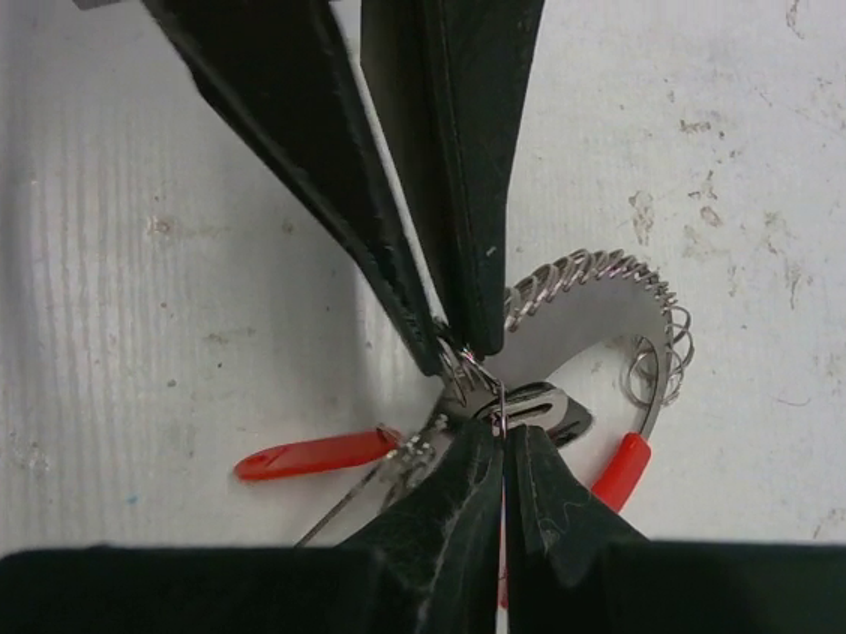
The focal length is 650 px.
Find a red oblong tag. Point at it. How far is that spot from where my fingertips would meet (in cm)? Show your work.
Where the fingertips would meet: pixel (502, 438), depth ≈ 14.9 cm
Red oblong tag: pixel (345, 450), depth ≈ 20.1 cm
Ahead = object depth - fingertip depth = 20.1 - 14.9 = 5.2 cm
Right of the fingertips ≈ -4.9 cm
Down from the fingertips ≈ 1.0 cm
Total distance = sqrt(ahead^2 + right^2 + down^2) = sqrt(5.2^2 + (-4.9)^2 + 1.0^2) = 7.2 cm
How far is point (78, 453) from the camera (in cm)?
17.9
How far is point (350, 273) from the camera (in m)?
0.212
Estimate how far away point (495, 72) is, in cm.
9.3
